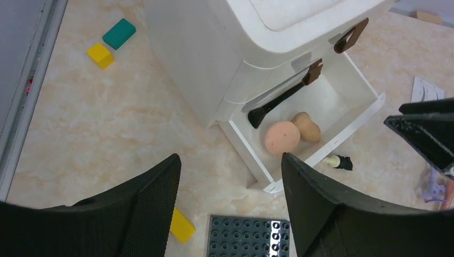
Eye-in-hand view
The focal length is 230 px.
Would tapping the drawer at x=339, y=100 from the left move it closer to the middle of the image?
Answer:
no
If the drawer at x=339, y=100 were pushed a little toward the left edge of the frame, would it get farther from the centre?
Answer:
no
To close the sideways distance to the green brick at x=122, y=30, should the arm shift right or left as seen by the wrist camera?
Answer:
left
